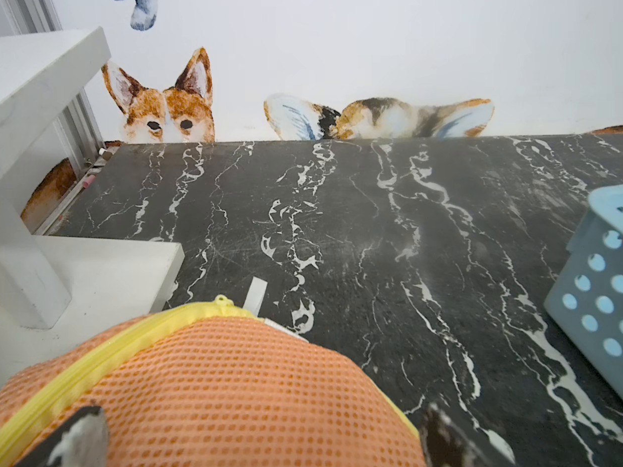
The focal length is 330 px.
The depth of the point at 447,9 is 39.1 cm.
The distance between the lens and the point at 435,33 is 40.4 cm.
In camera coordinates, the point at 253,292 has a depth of 25.0 cm.
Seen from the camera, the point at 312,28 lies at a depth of 38.8 cm.
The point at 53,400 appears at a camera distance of 10.0 cm.
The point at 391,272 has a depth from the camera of 27.1 cm.
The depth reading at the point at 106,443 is 9.0 cm.
